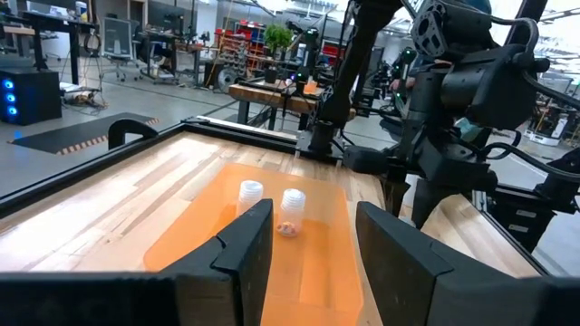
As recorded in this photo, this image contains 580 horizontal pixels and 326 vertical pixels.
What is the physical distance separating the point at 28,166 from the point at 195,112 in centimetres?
187.9

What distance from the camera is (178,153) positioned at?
0.64 m

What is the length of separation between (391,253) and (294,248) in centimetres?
33.7

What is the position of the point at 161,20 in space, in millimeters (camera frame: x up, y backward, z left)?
(2289, -4588, 2060)

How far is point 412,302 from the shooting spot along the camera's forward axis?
0.222 ft

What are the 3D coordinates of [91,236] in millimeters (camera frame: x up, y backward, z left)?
(-85, -346, 239)

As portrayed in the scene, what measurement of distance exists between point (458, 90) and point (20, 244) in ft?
1.61

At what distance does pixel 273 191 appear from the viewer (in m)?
0.48

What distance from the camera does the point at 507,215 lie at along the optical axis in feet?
2.44

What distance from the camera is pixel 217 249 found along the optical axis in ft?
0.23

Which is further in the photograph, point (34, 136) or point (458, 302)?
point (34, 136)

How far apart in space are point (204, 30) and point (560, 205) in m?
4.92

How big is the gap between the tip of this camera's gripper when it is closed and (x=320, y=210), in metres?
0.37

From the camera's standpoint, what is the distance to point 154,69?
4702 mm

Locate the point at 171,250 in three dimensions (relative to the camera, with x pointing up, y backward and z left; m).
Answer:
(-0.082, -0.283, 0.117)

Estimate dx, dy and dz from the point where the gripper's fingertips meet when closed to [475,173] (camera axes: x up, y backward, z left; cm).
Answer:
(1.1, -19.9, -18.4)

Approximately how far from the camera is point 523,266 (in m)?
0.46

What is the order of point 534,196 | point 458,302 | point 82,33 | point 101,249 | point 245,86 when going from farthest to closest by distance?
1. point 82,33
2. point 245,86
3. point 534,196
4. point 101,249
5. point 458,302

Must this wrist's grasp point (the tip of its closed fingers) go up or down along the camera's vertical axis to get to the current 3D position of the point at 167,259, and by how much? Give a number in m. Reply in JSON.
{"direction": "down", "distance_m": 0.068}

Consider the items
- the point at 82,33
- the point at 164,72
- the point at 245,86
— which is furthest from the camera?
the point at 164,72

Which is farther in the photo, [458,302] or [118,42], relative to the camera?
[118,42]

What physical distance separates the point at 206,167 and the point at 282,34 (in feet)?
5.84

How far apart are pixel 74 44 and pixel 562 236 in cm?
555.7

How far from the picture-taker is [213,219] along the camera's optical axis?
1.345 ft

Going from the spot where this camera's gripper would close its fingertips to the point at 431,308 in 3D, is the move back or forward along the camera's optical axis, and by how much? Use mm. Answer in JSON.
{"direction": "back", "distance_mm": 49}

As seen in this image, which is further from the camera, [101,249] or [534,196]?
[534,196]

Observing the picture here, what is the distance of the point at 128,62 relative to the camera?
4665 mm
